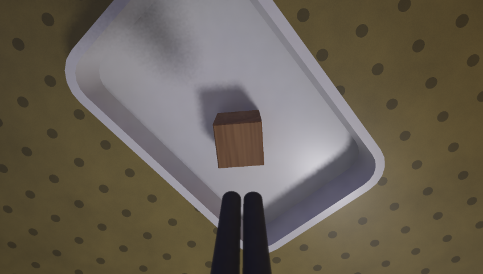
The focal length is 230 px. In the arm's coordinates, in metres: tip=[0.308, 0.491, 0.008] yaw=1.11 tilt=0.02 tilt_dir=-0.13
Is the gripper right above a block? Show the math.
Block: pixel (238, 138)
Going straight down, the gripper lands at: (242, 150)
Gap right in the image ≈ -0.002 m
Gap up in the image ≈ 0.009 m
Image right, in the arm's axes = (cos(yaw), sin(yaw)) = (cos(1.11), sin(1.11)) = (0.445, 0.896)
Image up, in the arm's axes = (-sin(yaw), cos(yaw)) = (-0.896, 0.445)
Move = gap right · image right + gap up · image up = -0.002 · (0.445, 0.896) + 0.009 · (-0.896, 0.445) = (-0.009, 0.002) m
Target = tip + move = (0.308, 0.491) + (-0.009, 0.002) = (0.299, 0.493) m
Distance to move = √((-0.009)² + 0.002²) = 0.009 m
Lined up (within 0.02 m)? 0.009 < 0.02, so yes
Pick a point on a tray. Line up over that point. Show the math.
Tray: pixel (211, 71)
Going straight down, the gripper lands at: (242, 150)
Gap right in the image ≈ -0.024 m
Gap up in the image ≈ 0.051 m
Image right, in the arm's axes = (cos(yaw), sin(yaw)) = (cos(1.11), sin(1.11)) = (0.445, 0.896)
Image up, in the arm's axes = (-sin(yaw), cos(yaw)) = (-0.896, 0.445)
Move = gap right · image right + gap up · image up = -0.024 · (0.445, 0.896) + 0.051 · (-0.896, 0.445) = (-0.056, 0.001) m
Target = tip + move = (0.308, 0.491) + (-0.056, 0.001) = (0.252, 0.492) m
Distance to move = √((-0.056)² + 0.001²) = 0.056 m
Lined up before moving (within 0.02 m)? 0.056 ≥ 0.02, so no
